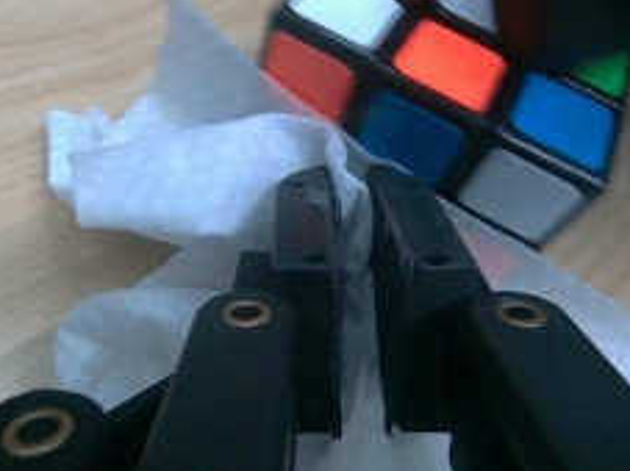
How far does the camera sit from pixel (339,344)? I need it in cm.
Somewhere near 7.8cm.
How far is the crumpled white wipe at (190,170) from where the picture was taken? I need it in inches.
Roughly 3.8in from the viewpoint.
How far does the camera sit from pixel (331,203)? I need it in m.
Approximately 0.088m.
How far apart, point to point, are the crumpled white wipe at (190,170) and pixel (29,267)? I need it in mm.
~48mm
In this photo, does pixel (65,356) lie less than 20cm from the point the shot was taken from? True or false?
true
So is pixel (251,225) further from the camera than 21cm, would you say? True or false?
false
